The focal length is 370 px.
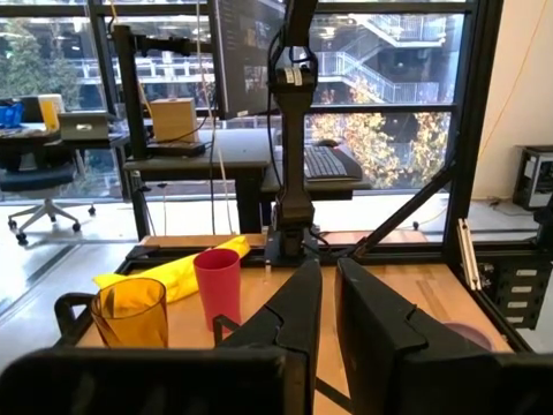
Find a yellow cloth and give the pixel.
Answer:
(167,273)

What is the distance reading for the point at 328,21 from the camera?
10.420ft

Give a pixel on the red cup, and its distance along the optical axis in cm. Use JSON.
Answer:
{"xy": [218, 285], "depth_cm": 60.7}

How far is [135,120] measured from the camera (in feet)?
3.957

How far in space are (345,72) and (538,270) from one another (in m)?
2.824

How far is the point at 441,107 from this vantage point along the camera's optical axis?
334.8 centimetres

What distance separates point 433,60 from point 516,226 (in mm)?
1610

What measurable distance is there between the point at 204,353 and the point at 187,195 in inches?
134.87

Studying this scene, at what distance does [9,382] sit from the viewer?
36 millimetres

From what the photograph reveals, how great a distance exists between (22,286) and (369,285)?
10.052 feet

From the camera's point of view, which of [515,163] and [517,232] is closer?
[517,232]

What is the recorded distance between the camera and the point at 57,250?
3051mm

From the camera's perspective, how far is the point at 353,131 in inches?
135.39

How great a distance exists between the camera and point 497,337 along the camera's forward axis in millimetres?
605

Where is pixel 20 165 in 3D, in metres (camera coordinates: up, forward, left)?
(0.351, 3.199, 2.136)

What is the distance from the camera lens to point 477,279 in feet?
2.425

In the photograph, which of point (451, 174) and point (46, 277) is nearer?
point (451, 174)

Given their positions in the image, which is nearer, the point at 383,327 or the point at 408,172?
the point at 383,327

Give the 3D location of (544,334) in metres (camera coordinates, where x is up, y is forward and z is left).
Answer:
(-0.651, 1.817, -1.371)
